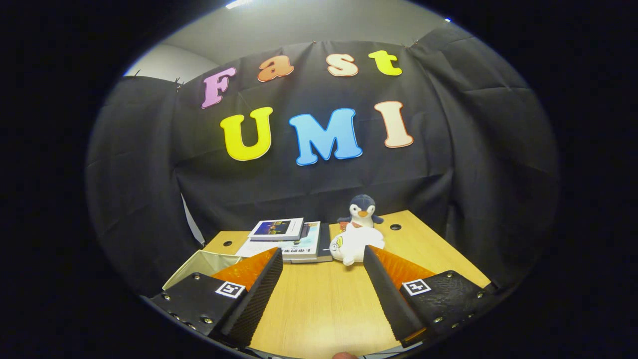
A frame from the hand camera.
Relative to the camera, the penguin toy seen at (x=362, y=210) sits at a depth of 60.5cm.
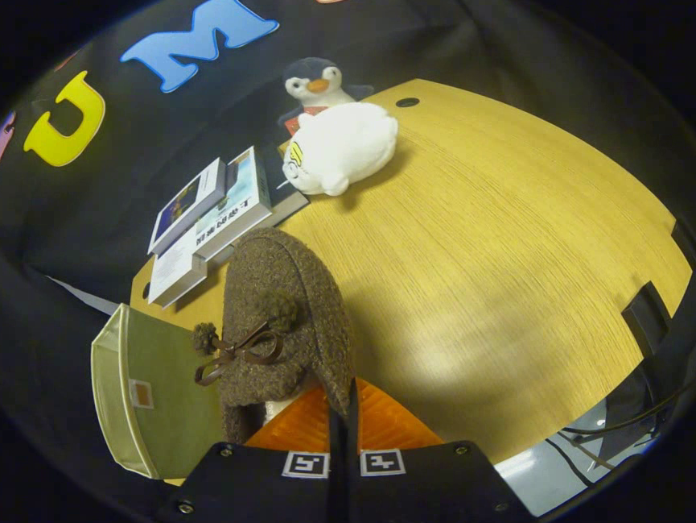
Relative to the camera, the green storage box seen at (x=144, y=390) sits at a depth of 19.8cm.
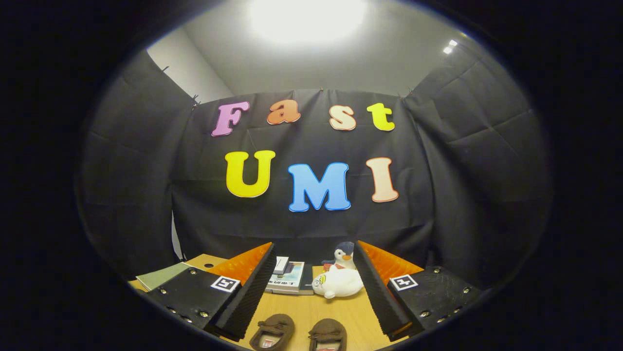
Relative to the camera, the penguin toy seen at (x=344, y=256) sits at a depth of 56.8cm.
